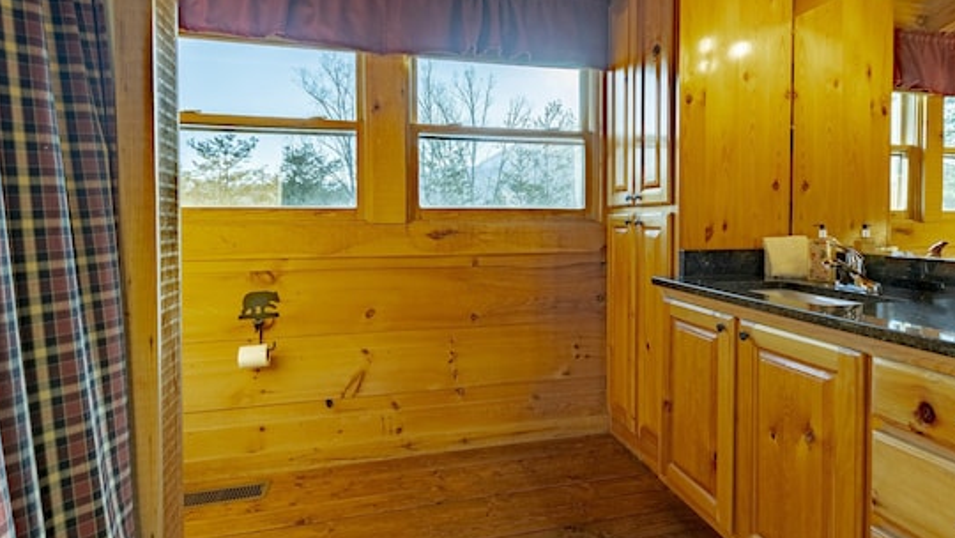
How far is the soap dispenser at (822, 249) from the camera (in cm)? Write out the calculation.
Opposite edges: (819, 224), (821, 282)
Real size ≈ 21.5 cm
Size in the image = √((821 - 819)² + (282 - 224)²) = 58 px
Focal length ≈ 500 px
Depth = focal length × real size / size in the image = 500 × 21.5 / 58 = 185.3 cm
